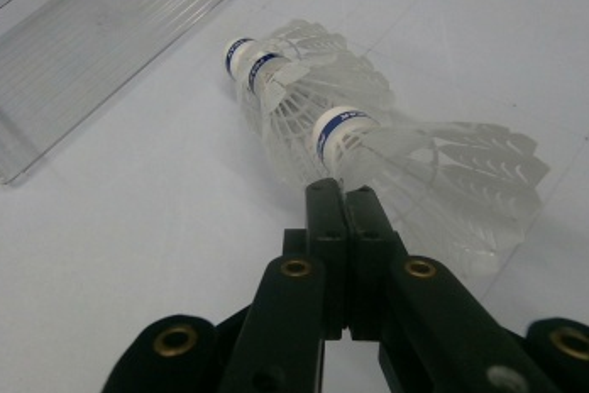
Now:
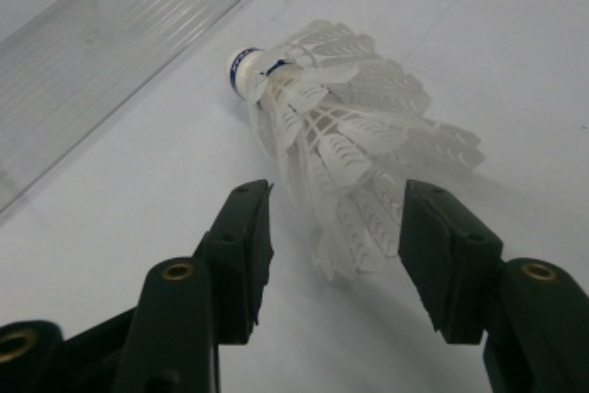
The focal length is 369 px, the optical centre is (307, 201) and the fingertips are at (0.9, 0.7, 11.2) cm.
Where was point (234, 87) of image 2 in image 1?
[228, 70]
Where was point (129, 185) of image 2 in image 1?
[135, 150]
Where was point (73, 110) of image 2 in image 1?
[86, 85]
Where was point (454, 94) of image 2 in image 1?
[412, 76]
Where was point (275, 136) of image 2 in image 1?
[262, 117]
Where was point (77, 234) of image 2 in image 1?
[91, 189]
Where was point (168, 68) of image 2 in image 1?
[170, 49]
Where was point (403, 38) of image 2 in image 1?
[375, 27]
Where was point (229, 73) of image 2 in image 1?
[225, 59]
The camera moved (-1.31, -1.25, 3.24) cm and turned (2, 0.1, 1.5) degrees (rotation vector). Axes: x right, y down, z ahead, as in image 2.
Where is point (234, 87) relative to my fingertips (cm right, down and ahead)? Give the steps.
Match in image 1: (228, 70)
Lens distortion: small
Corrected for the turn = (228, 70) rotated by (-2, -0.1, -1.5) degrees = (225, 86)
Parallax in x = 225 − 234 = -9 px, too small to triangulate
Estimated depth ≈ 18.5 cm
Right of the camera = (x − centre x) × depth ÷ focal length = (234 − 307) × 18.5 ÷ 369 = -3.7 cm
Down from the camera = (y − centre y) × depth ÷ focal length = (87 − 201) × 18.5 ÷ 369 = -5.7 cm
Offset = (right, down, depth) − fingertips = (-3.7, -5.7, 18.5) − (0.9, 0.7, 11.2) = (-4.6, -6.4, 7.3) cm
Between the fingers? no
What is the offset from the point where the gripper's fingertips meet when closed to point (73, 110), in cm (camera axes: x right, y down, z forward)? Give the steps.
Match in image 1: (86, 85)
Lens distortion: small, but the point shifts too little to triangulate reliably
Estimated depth ≈ 22.3 cm
Right of the camera ≈ -14.3 cm
Down from the camera ≈ -5.5 cm
Offset = (right, down, depth) − fingertips = (-14.3, -5.5, 22.3) − (0.9, 0.7, 11.2) = (-15.2, -6.2, 11.1) cm
Between the fingers? no
